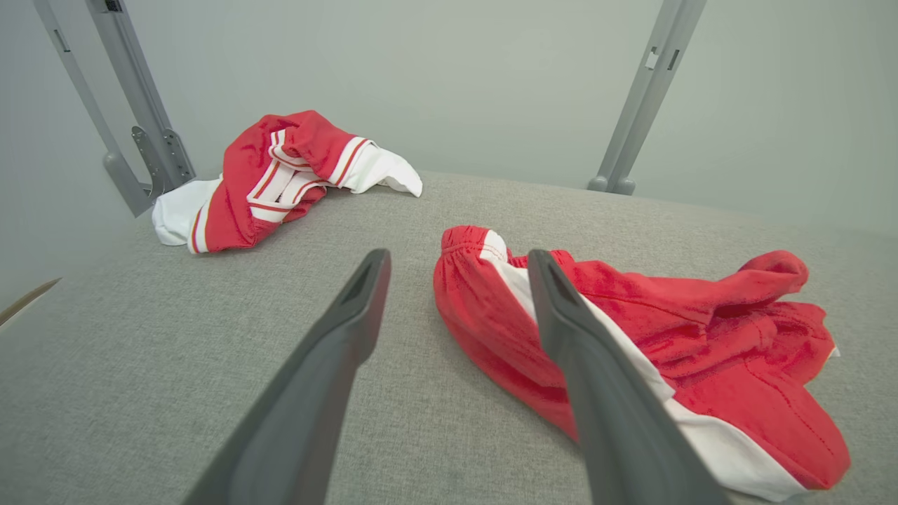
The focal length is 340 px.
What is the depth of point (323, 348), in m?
0.07
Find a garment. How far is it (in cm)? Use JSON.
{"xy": [295, 156], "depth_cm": 30.7}
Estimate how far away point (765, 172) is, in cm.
67.6
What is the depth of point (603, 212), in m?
0.38
